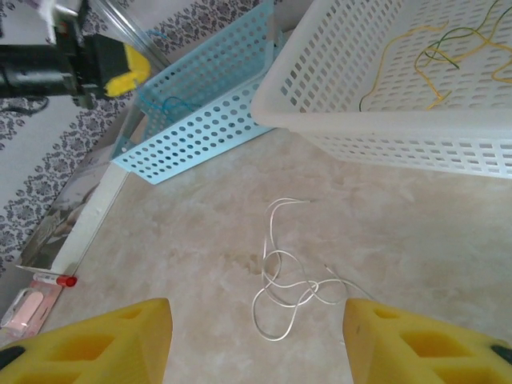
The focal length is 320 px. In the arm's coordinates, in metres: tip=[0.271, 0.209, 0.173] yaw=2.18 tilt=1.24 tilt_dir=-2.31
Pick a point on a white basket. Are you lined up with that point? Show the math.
White basket: pixel (310, 94)
Where the gripper would land if lowered straight down: below the picture
Error right in the picture: about 0.006 m
Error up in the picture: about 0.243 m
Picture right, in the arm's axes = (cos(yaw), sin(yaw)) = (cos(2.18), sin(2.18)) = (-0.572, 0.820)
Picture up, in the arm's axes = (-sin(yaw), cos(yaw)) = (-0.820, -0.572)
Move = error right * picture right + error up * picture up = 0.006 * (-0.572, 0.820) + 0.243 * (-0.820, -0.572) = (-0.203, -0.134) m
Target = tip + move = (0.271, 0.209) + (-0.203, -0.134) = (0.068, 0.075) m
Distance to move = sqrt((-0.203)^2 + (-0.134)^2) = 0.243 m
Lined up (within 0.02 m)? 0.243 >= 0.02, so no
